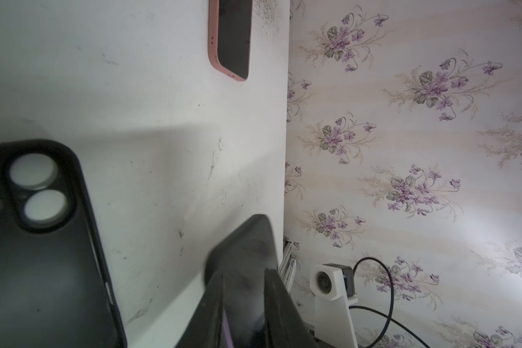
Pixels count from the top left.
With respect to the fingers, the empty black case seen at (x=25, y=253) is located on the left.
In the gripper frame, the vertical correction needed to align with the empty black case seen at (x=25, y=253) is 0.011 metres up.
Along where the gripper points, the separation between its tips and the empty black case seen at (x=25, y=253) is 0.005 metres.
